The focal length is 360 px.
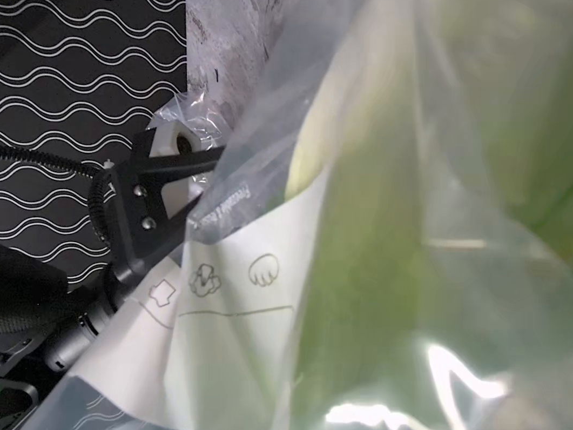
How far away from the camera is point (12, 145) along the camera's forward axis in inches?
22.03

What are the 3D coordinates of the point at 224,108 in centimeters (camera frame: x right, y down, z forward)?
(-6.8, -11.1, 43.3)

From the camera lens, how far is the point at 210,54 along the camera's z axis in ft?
1.536

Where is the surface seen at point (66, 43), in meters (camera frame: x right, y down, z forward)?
(-0.312, -0.225, 0.565)

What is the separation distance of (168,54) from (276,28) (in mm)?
374

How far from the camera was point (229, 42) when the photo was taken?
408 mm

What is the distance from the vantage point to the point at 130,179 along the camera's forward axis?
214 mm

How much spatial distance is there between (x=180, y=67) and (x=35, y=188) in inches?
11.28

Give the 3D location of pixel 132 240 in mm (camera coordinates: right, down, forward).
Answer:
(-83, 14, 203)

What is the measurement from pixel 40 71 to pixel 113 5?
138mm

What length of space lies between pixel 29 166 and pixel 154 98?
8.16 inches

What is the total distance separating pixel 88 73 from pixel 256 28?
14.09 inches

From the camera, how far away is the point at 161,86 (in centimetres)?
63.5

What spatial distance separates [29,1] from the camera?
1.763 ft

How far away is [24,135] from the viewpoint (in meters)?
0.566

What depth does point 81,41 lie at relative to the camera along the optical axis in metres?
0.573

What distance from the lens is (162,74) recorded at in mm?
631
